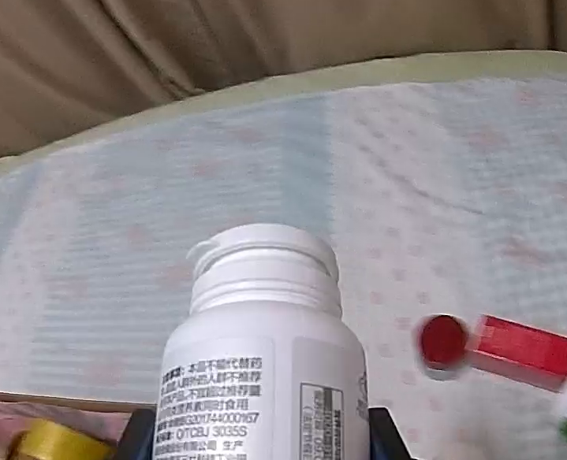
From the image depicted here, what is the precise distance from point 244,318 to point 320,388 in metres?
0.02

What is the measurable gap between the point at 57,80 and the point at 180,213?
0.49m

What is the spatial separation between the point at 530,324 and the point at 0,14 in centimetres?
101.2

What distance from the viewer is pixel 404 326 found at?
0.48 metres

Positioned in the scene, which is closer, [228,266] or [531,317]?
[228,266]

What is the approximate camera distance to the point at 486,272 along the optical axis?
0.49 metres

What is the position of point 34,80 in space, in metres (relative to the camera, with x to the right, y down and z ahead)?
(-0.514, -0.331, 0.895)

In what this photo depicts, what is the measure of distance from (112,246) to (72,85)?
1.464 ft

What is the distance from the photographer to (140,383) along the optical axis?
0.52 metres

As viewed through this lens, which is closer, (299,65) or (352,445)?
(352,445)

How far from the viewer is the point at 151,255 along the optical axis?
652 millimetres

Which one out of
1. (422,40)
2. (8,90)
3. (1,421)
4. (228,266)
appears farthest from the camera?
(8,90)

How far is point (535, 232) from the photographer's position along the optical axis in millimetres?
509

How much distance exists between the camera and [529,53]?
2.436ft

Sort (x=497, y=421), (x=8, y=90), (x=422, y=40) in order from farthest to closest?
(x=8, y=90) → (x=422, y=40) → (x=497, y=421)

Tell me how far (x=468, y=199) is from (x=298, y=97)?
0.35 m

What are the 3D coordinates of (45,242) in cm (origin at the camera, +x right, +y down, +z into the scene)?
(-39.9, 1.2, 74.8)

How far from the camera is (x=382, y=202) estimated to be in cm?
59.9

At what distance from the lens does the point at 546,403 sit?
387 millimetres

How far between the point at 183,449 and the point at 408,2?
2.721 ft

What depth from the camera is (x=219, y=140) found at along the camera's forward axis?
773 millimetres

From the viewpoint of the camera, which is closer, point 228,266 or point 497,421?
point 228,266

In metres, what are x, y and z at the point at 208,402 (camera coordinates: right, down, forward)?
(-0.015, 0.034, 0.090)
